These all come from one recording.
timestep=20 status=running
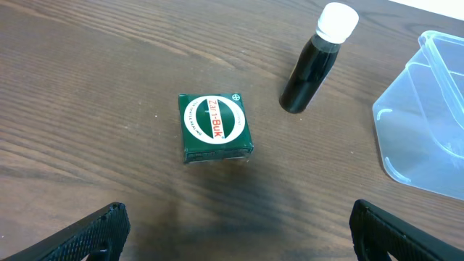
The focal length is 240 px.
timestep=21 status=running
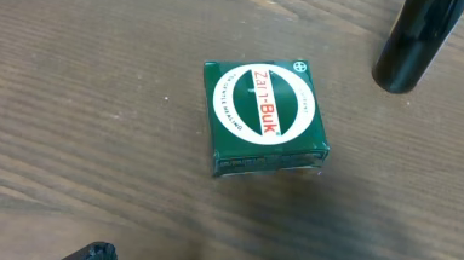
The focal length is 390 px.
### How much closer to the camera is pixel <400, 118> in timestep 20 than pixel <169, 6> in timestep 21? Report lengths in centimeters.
4.2 centimetres.

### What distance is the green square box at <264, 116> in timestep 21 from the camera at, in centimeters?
Around 21.1 centimetres.

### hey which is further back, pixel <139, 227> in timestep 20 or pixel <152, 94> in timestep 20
Pixel <152, 94> in timestep 20.

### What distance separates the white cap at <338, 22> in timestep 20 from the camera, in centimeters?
Around 19.3 centimetres.

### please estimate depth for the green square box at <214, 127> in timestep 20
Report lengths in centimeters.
Around 21.1 centimetres.

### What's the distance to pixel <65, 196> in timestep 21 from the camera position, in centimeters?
Around 21.3 centimetres.

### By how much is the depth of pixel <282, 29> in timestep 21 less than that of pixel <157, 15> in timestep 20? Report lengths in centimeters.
5.0 centimetres.

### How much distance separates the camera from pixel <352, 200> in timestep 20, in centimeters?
Around 22.3 centimetres.

